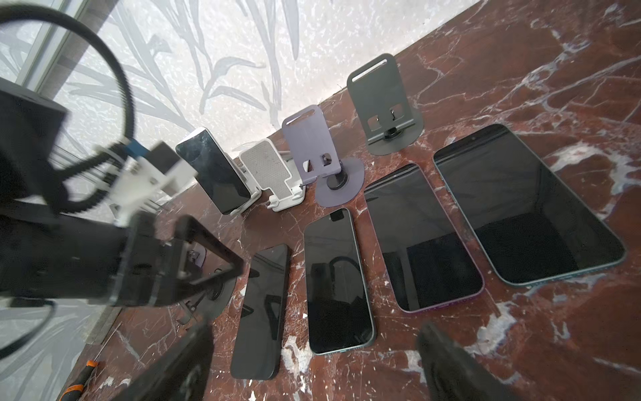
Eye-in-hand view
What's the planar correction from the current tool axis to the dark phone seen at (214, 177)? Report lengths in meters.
0.175m left, 0.062m down
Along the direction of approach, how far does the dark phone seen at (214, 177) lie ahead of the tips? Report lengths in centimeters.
Around 33.1cm
